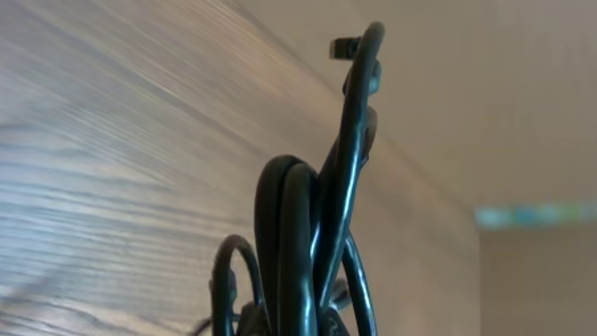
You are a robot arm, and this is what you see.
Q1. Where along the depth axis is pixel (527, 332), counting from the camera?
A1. 923 mm

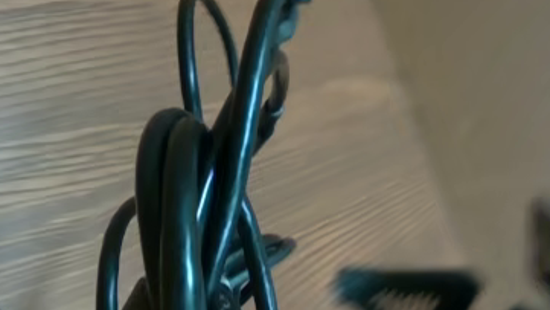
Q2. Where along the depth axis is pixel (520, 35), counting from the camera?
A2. 772 mm

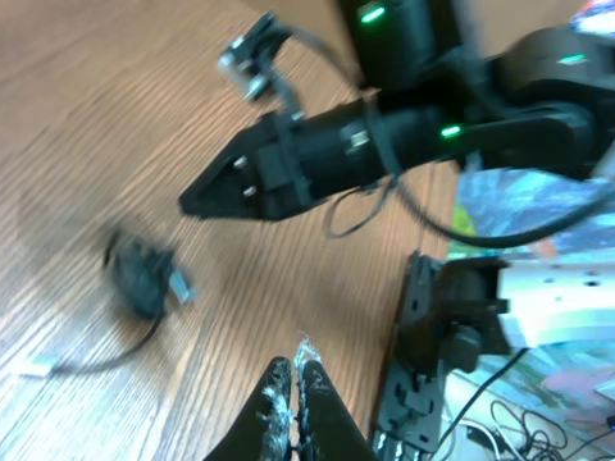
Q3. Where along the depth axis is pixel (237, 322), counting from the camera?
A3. 447 mm

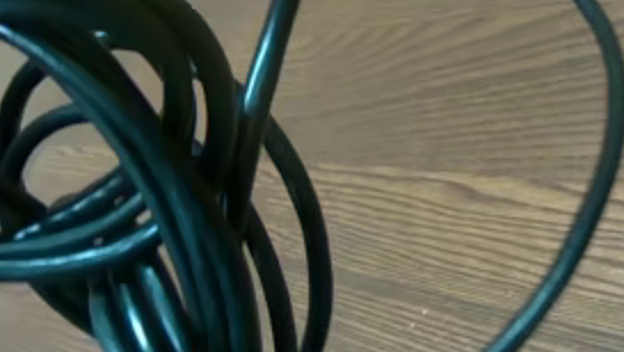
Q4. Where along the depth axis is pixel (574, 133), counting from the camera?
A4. 387 mm

